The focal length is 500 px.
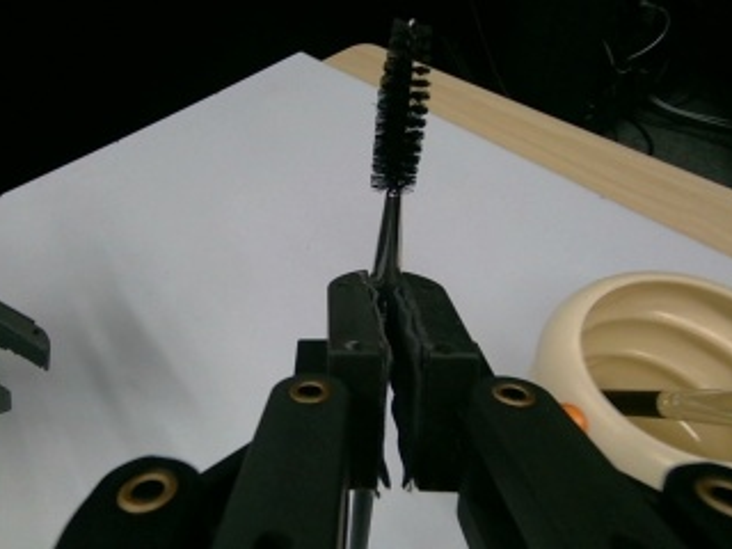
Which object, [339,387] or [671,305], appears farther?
[671,305]

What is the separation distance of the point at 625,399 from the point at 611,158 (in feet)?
0.97

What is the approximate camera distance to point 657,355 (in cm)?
24.9

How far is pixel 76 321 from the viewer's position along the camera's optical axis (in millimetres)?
358

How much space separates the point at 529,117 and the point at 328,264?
11.03 inches

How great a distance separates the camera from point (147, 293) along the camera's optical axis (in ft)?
1.22

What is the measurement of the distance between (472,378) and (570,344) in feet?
0.46

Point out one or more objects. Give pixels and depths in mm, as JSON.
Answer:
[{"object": "thin black brush", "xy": [401, 104], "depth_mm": 95}]

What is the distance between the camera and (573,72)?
4.442 ft

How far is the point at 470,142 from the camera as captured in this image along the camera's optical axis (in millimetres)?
456

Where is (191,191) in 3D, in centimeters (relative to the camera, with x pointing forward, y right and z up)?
(44.8, -16.1, 7.7)

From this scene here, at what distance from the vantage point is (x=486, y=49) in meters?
1.38

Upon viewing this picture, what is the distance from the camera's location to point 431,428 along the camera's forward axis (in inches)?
3.03

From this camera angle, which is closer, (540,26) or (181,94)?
(181,94)

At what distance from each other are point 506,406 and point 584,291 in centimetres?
16.7

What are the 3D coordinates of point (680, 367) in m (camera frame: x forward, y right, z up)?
(0.245, 0.148, -0.044)

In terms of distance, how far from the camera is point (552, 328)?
8.33 inches
